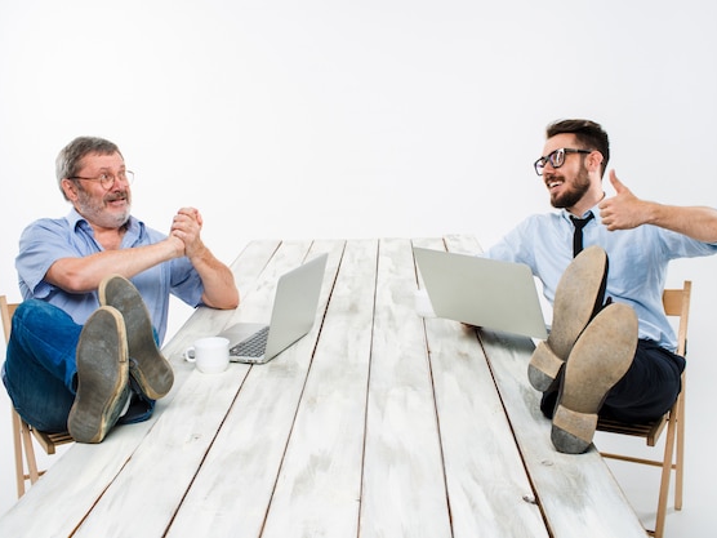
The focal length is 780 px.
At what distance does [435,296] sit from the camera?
7.05ft

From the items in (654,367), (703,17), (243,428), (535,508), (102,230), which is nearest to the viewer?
(535,508)

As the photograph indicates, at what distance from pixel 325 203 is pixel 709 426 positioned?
3.08 meters

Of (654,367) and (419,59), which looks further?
(419,59)

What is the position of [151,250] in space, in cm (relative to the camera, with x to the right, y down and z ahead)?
(-62, -5, 235)

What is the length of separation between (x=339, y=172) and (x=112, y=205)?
3.20m

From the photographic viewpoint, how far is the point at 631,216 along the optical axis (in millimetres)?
2027

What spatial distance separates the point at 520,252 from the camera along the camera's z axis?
2.72 meters

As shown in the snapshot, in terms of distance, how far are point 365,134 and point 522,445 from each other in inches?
171

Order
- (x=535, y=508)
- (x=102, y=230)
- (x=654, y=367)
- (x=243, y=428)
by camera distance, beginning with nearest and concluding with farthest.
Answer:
(x=535, y=508), (x=243, y=428), (x=654, y=367), (x=102, y=230)

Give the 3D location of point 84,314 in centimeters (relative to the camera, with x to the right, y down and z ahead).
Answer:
(-84, 14, 241)

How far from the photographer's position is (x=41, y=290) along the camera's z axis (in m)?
2.34

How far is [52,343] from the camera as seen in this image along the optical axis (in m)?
1.77

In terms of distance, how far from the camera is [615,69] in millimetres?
5307

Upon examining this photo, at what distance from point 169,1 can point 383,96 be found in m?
1.65

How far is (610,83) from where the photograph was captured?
5.32m

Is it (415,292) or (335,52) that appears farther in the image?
(335,52)

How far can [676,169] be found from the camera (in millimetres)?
5243

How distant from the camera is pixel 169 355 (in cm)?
200

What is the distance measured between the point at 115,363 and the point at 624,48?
4697 millimetres

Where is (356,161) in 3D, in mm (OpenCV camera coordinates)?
(-14, -769, 5621)

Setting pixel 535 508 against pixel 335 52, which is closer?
pixel 535 508

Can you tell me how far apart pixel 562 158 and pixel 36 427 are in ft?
5.86
